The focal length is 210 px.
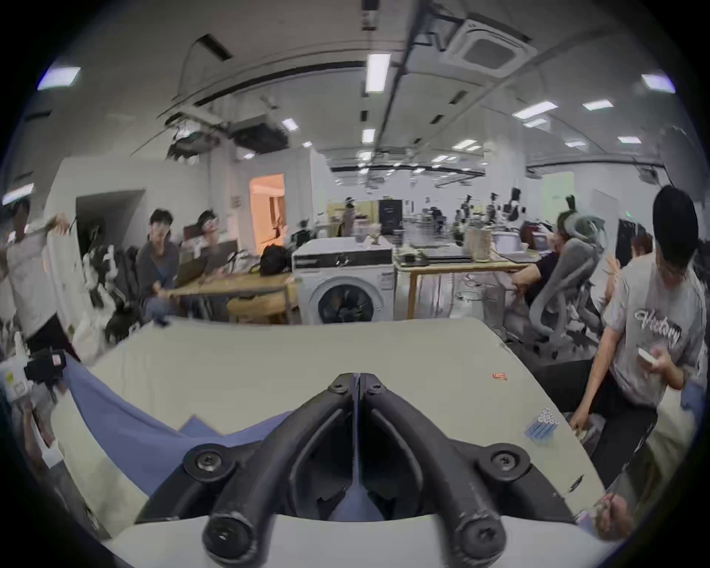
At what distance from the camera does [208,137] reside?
143.17 inches

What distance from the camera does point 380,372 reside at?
651mm

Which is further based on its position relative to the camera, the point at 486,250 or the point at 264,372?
the point at 486,250

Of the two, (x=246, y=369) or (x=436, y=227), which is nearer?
(x=246, y=369)

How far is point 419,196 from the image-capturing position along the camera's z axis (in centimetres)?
722.8

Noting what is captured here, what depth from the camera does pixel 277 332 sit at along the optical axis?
93.0cm

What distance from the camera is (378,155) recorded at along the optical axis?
22.855 ft

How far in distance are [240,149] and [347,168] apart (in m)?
3.876

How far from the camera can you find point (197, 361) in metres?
0.682

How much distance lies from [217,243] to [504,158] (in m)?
6.792

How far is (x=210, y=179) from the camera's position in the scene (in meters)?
4.550

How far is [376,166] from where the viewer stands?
7.112m

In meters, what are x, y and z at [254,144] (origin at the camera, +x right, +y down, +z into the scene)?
(-2.583, -3.610, 4.231)

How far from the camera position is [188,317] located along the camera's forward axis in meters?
1.353

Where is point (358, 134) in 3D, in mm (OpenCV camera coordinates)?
(149, -5600, 6581)

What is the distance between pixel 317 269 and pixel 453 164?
804.6 centimetres

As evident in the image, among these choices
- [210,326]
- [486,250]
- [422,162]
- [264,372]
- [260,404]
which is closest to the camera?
[260,404]

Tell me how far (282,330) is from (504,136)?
7147 mm

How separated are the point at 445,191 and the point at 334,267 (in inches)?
301.92

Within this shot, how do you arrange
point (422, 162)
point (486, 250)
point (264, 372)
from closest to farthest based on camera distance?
point (264, 372)
point (486, 250)
point (422, 162)

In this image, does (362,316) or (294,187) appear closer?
(362,316)

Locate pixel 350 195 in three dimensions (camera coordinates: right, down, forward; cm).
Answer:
(-16.9, -332.0, 741.8)

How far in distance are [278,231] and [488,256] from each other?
590.4cm
